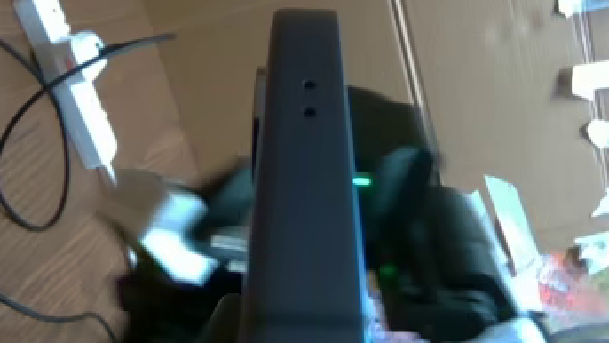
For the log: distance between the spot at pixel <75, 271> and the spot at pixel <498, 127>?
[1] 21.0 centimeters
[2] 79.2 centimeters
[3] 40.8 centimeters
[2]

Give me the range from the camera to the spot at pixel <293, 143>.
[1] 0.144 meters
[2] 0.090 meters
[2]

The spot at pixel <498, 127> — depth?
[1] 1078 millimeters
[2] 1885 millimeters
[1]

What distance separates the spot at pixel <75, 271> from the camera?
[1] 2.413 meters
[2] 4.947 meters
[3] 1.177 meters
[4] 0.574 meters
[4]

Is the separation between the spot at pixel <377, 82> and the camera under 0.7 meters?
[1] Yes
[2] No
[2]

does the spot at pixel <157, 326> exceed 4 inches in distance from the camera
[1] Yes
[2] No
[1]

